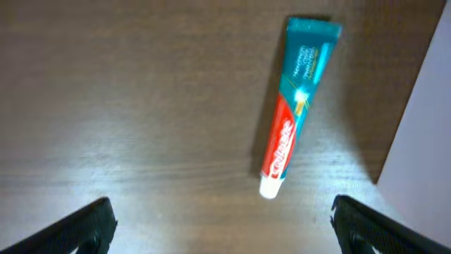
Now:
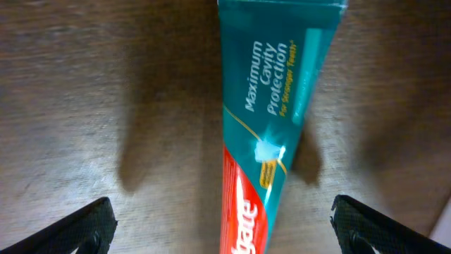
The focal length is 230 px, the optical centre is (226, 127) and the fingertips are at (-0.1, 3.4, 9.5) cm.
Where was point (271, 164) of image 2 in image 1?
[302, 102]
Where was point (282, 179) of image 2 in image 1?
[305, 112]
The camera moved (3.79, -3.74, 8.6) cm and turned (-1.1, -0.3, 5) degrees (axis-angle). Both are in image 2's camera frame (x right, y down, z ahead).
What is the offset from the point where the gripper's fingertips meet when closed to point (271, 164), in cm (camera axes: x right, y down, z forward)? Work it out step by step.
Same point in image 1: (302, 102)
Lens distortion: small
Without the rotation = (302, 102) rotated by (1.1, 0.3, -5) degrees = (301, 91)
Parallax in y = 91 - 164 = -73 px
Pixels from centre = 91 - 127 = -36 px
Depth = (focal length × move down - pixels from centre × move ahead) / parallax = (230 × (-3.74) - (-36) × 8.6) / (-73) = (-860.2 - (-309.6)) / (-73) = -550.6 / (-73) = 7.5 cm
Right of the camera = (x - centre x) × depth / focal length = (271 - 226) × 7.5 / 230 = 1.5 cm
Down from the camera = (y - centre y) × depth / focal length = (164 - 127) × 7.5 / 230 = 1.2 cm
From the fingertips = (right, down, depth) - fingertips = (1.5, 1.2, 7.5) - (-0.1, 3.4, 9.5) = (1.6, -2.2, -2.0) cm
Would the fingertips close on that exact spot? no
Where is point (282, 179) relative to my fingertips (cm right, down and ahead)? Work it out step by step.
Same point in image 1: (305, 112)
Lens distortion: small
Without the rotation = (305, 112) rotated by (1.1, 0.3, -5) degrees = (305, 101)
Parallax in y = 101 - 179 = -78 px
Pixels from centre = 101 - 127 = -26 px
Depth = (focal length × move down - pixels from centre × move ahead) / parallax = (230 × (-3.74) - (-26) × 8.6) / (-78) = (-860.2 - (-223.6)) / (-78) = -636.6 / (-78) = 8.2 cm
Right of the camera = (x - centre x) × depth / focal length = (282 - 226) × 8.2 / 230 = 2.0 cm
Down from the camera = (y - centre y) × depth / focal length = (179 - 127) × 8.2 / 230 = 1.9 cm
From the fingertips = (right, down, depth) - fingertips = (2.0, 1.9, 8.2) - (-0.1, 3.4, 9.5) = (2.1, -1.5, -1.3) cm
Would the fingertips close on that exact spot? no
